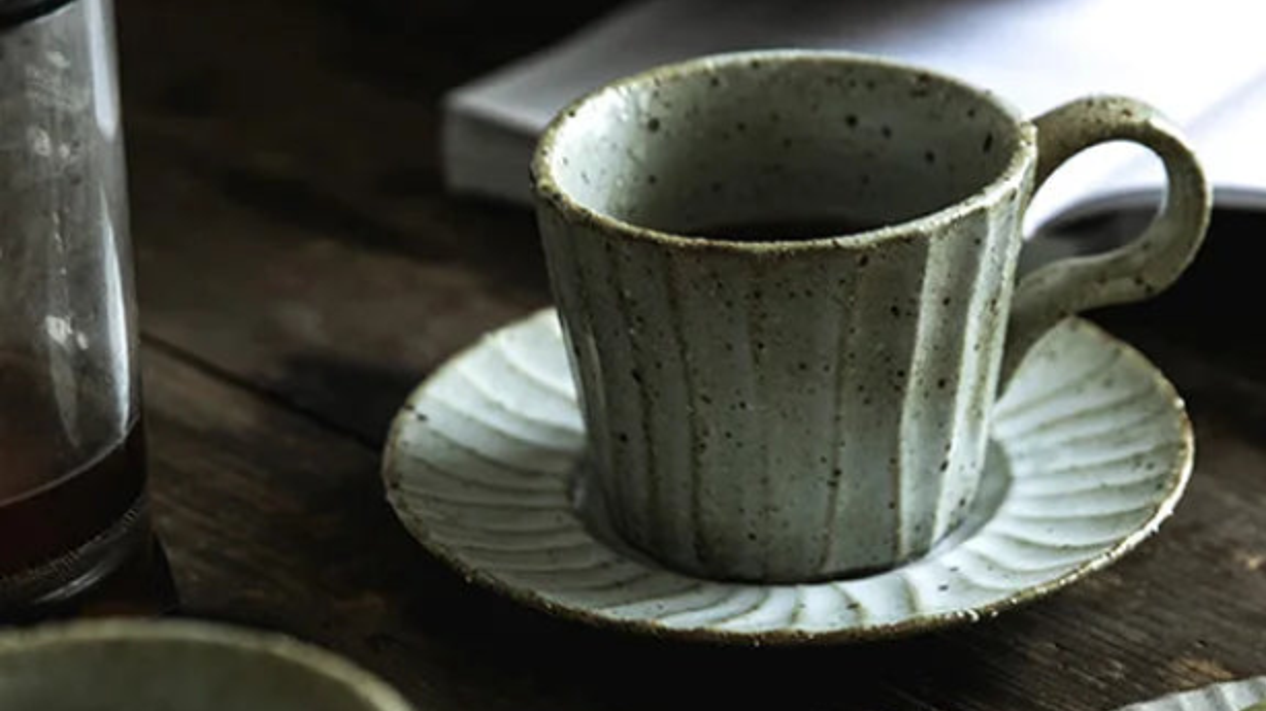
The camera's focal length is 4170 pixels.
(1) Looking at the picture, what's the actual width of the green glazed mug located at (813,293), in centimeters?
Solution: The estimated width of the green glazed mug located at (813,293) is 9.4 cm.
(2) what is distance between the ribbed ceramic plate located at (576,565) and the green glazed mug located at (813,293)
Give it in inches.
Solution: The distance separating the ribbed ceramic plate located at (576,565) and the green glazed mug located at (813,293) is roughly 2.8 in.
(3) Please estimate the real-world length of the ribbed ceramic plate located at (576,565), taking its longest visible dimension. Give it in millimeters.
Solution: From one end to the other, the ribbed ceramic plate located at (576,565) is roughly 144 mm.
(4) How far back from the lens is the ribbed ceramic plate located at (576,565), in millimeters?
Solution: From where the picture was taken, the ribbed ceramic plate located at (576,565) is about 739 mm away.
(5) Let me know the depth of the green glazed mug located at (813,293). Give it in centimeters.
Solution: From the lens, the green glazed mug located at (813,293) is about 70.5 cm away.
